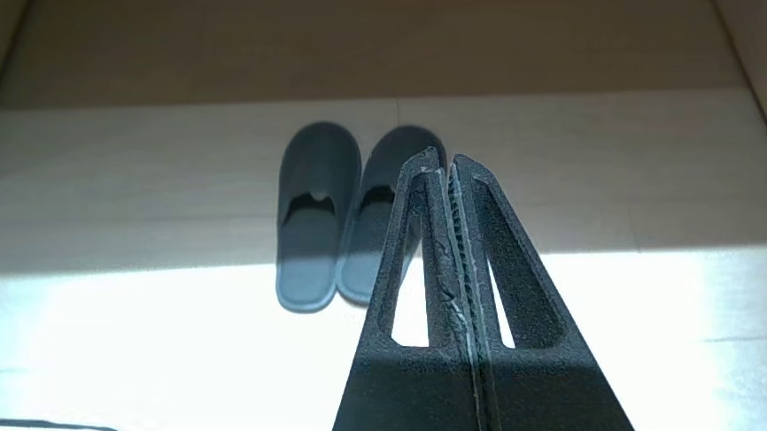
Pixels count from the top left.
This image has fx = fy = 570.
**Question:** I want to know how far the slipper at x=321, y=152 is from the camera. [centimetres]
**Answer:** 77.2 centimetres

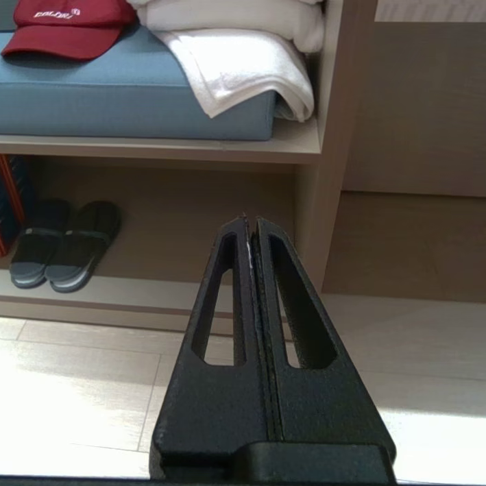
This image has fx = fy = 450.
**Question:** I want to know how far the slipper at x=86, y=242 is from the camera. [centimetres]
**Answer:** 97.8 centimetres

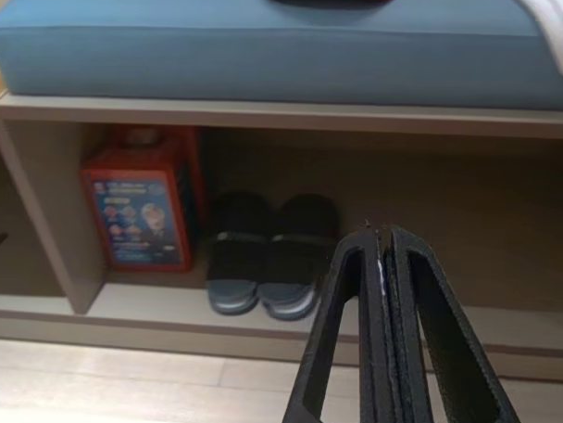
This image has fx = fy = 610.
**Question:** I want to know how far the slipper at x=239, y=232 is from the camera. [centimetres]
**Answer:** 99.3 centimetres

